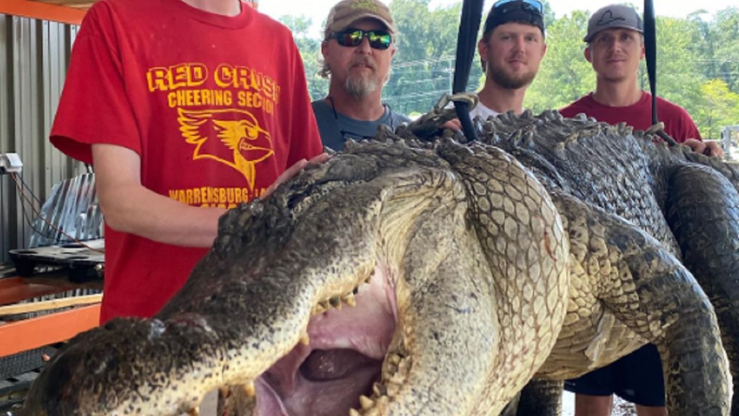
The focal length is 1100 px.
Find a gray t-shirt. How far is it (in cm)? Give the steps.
Pixel: (349, 125)
Edge pixels: (318, 125), (409, 121)
Span in the image = √((409 - 318)² + (125 - 121)²) = 91 px
Actual span ≈ 23.7 cm
Distance = focal length · actual span / span in the image = 1100 · 23.7 / 91 = 286.5 cm
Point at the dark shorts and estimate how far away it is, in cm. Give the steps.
Pixel: (626, 379)
Edge pixels: (564, 386), (662, 374)
Span in the image = √((662 - 564)² + (386 - 374)²) = 99 px
Actual span ≈ 24.7 cm
Distance = focal length · actual span / span in the image = 1100 · 24.7 / 99 = 274.4 cm
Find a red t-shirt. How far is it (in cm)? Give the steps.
Pixel: (638, 115)
Edge pixels: (559, 110), (697, 126)
Span in the image = √((697 - 559)² + (126 - 110)²) = 139 px
Actual span ≈ 39.5 cm
Distance = focal length · actual span / span in the image = 1100 · 39.5 / 139 = 312.6 cm
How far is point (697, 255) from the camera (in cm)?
223.9
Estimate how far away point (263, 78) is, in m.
2.164
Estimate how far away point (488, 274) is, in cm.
181.5
